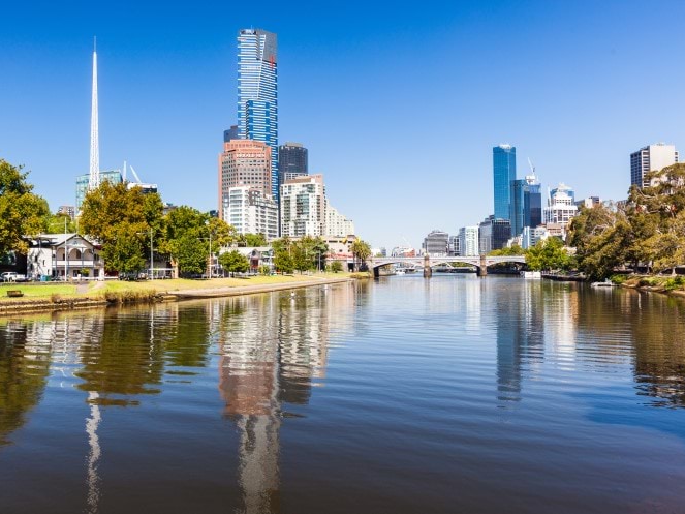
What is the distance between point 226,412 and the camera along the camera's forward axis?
789 inches

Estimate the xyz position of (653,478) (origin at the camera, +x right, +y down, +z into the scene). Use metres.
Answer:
(7.47, 5.32, 13.98)

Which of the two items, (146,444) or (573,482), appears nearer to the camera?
(573,482)

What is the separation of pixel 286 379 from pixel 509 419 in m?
10.8

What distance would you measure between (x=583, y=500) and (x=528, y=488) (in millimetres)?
1192

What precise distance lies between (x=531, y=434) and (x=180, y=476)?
33.4 feet

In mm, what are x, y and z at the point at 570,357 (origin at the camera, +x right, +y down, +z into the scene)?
(12805, 5631, 32611)

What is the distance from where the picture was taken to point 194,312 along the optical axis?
66.6 m

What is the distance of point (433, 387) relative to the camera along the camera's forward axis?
24195mm

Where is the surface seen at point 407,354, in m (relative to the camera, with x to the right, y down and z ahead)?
(3.78, 5.65, 33.71)

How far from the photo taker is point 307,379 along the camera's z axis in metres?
26.2

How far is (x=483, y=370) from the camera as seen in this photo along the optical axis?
92.7ft

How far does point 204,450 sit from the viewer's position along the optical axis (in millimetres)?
15912

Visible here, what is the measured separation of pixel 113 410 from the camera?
20.2 meters

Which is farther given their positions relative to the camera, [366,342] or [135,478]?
[366,342]

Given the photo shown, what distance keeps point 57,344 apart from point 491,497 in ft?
107

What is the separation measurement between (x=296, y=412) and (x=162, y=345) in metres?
20.1

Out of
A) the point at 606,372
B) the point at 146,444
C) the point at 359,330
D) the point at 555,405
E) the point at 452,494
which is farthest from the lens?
the point at 359,330

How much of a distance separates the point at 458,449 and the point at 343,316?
145 feet

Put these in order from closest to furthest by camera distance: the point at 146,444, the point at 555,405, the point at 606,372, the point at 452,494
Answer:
1. the point at 452,494
2. the point at 146,444
3. the point at 555,405
4. the point at 606,372

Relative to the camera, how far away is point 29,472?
1433 cm

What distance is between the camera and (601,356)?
32.8 meters

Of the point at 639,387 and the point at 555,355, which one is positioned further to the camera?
the point at 555,355
